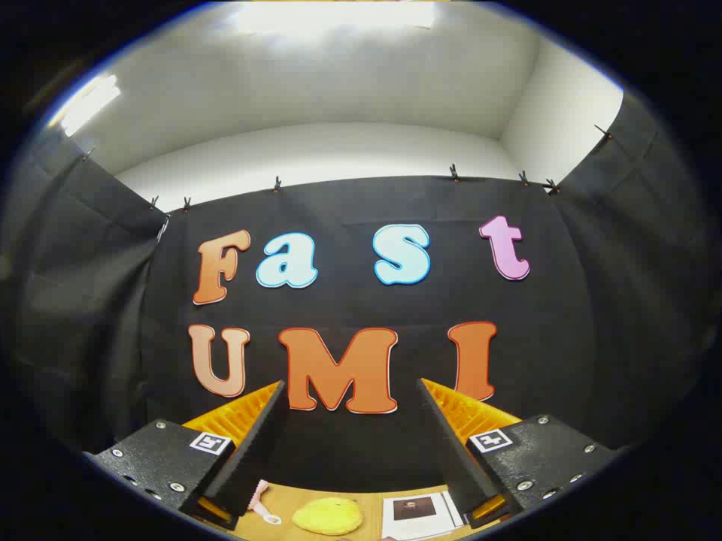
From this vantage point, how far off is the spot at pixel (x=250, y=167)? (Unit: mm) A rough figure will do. 1692
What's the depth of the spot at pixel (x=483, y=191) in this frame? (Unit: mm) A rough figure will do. 1044
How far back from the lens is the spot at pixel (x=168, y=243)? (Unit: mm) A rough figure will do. 1029
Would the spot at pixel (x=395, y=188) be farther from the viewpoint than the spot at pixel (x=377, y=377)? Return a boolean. True
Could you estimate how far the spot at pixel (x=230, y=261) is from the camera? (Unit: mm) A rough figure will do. 945
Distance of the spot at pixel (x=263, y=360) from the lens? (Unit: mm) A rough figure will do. 724
